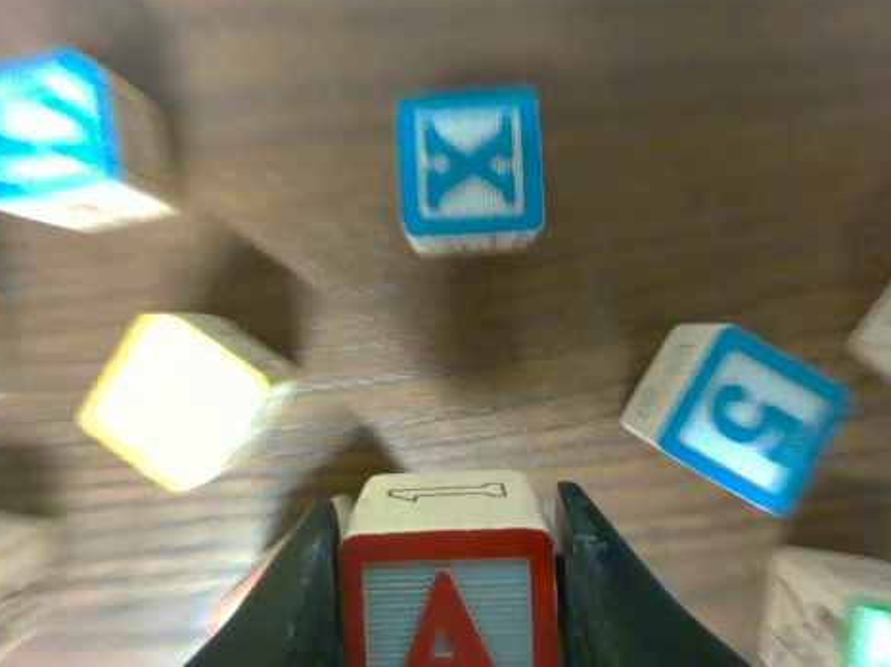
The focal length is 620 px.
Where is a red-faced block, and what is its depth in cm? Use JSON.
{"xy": [449, 593], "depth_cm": 7.6}
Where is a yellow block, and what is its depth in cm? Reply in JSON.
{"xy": [181, 397], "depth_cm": 13.6}
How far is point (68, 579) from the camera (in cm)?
16.8
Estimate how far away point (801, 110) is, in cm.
16.0
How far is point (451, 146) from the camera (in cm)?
13.3
